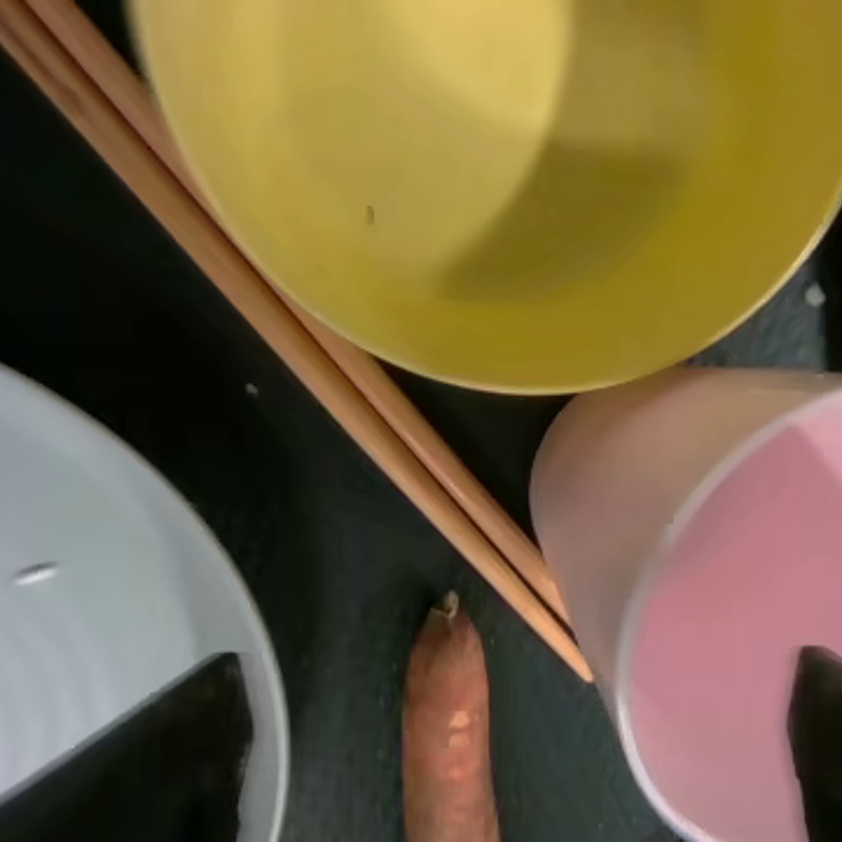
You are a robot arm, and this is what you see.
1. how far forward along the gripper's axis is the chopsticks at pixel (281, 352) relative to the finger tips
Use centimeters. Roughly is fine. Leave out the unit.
8
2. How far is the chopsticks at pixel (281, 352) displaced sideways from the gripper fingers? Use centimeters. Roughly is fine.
left 5
